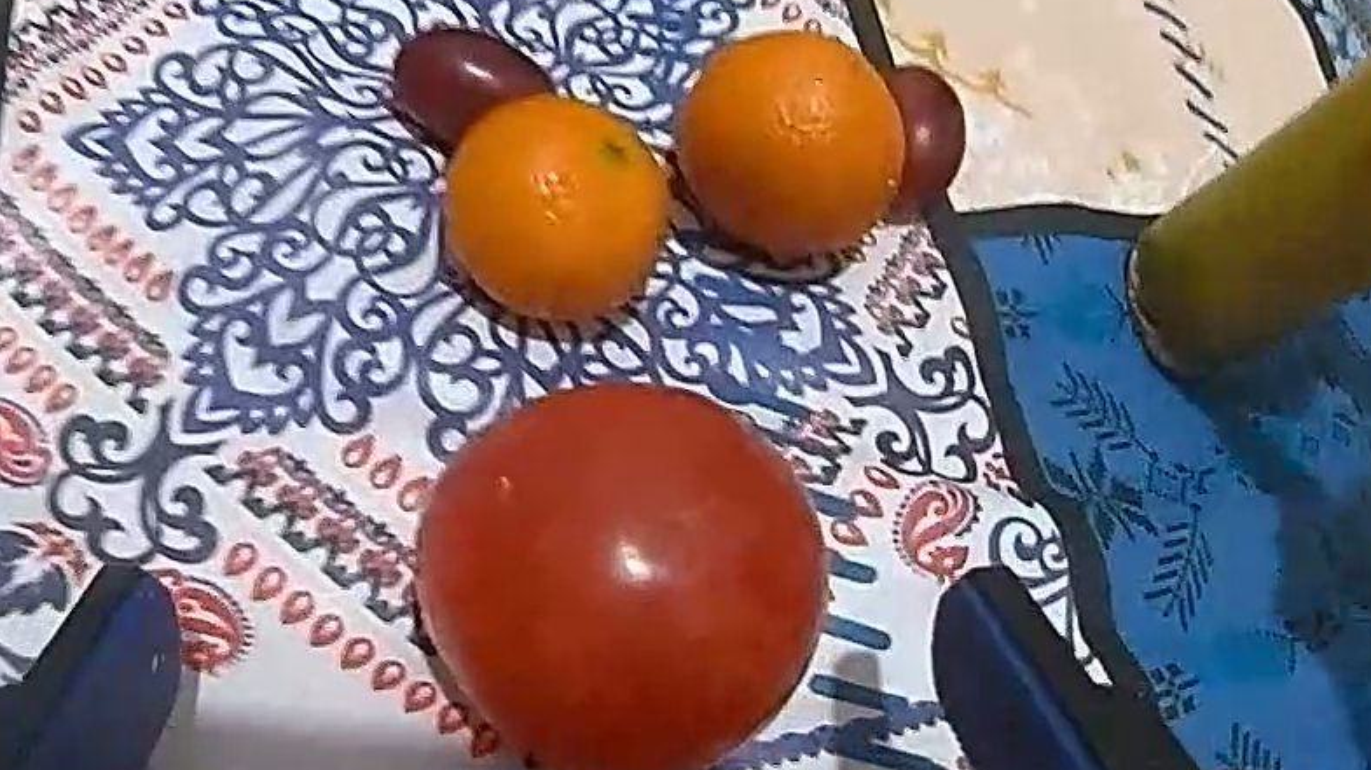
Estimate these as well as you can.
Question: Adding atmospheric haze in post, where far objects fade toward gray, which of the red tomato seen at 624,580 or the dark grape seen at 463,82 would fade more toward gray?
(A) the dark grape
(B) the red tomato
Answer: A

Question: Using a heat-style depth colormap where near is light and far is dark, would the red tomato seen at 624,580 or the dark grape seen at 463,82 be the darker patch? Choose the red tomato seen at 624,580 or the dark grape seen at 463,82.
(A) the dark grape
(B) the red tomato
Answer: A

